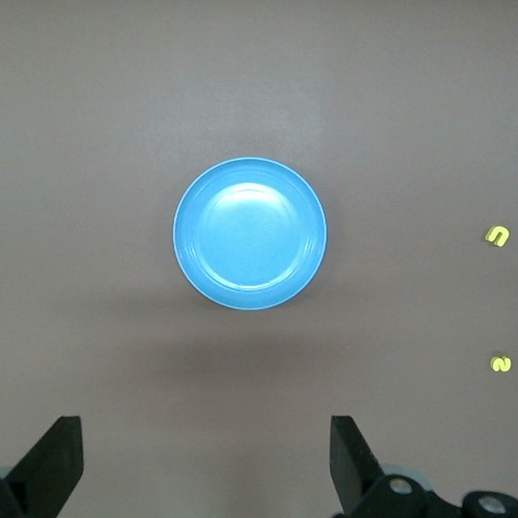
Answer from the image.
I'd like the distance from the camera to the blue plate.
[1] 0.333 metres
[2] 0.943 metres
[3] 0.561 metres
3
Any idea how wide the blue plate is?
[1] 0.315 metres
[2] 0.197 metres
2
